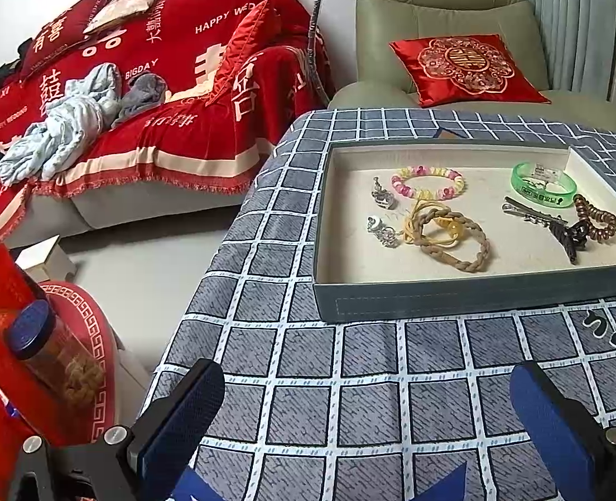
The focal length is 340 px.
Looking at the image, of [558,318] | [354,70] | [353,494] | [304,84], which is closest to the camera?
[353,494]

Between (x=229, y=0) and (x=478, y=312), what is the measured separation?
5.367 feet

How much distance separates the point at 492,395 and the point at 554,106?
1.000 m

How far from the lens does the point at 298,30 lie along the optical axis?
1.287 m

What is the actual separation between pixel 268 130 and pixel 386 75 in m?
0.491

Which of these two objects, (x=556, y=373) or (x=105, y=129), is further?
(x=105, y=129)

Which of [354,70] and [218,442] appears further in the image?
[354,70]

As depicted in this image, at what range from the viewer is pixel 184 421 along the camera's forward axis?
7.8cm

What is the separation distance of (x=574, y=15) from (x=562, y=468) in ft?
5.001

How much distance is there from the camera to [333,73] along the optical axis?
154.3 cm

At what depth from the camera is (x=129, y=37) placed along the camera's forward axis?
4.244 feet

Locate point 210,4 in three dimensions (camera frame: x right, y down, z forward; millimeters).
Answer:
(-499, -1113, 1245)

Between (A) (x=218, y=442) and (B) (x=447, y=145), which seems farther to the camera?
(B) (x=447, y=145)

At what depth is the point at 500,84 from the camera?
0.819 meters

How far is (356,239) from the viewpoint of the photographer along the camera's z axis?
273 mm

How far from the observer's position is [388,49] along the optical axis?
1.067 m

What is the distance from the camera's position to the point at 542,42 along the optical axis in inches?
40.13

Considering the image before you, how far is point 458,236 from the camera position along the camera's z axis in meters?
0.249

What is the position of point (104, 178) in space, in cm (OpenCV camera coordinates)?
(-73.4, -25.4, 105.2)

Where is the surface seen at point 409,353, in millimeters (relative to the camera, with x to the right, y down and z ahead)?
(59, 61, 190)

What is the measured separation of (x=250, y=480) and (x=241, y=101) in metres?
0.912

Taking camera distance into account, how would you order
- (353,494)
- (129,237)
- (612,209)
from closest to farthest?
1. (353,494)
2. (612,209)
3. (129,237)

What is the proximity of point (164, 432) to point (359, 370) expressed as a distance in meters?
0.139
